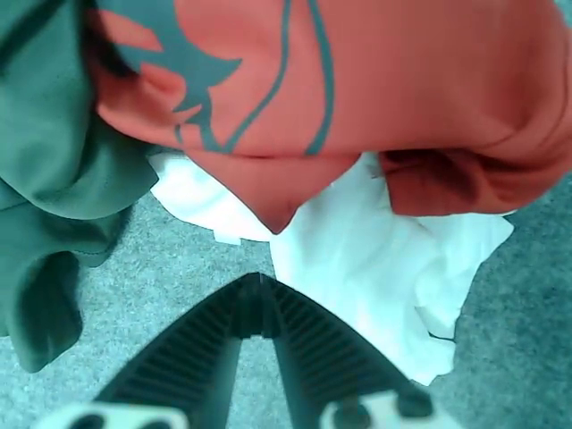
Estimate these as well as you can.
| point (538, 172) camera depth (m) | 0.122 |
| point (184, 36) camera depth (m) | 0.124 |
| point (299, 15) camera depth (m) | 0.105 |
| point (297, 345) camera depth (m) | 0.098 |
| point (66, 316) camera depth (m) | 0.230 |
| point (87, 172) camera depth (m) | 0.162 |
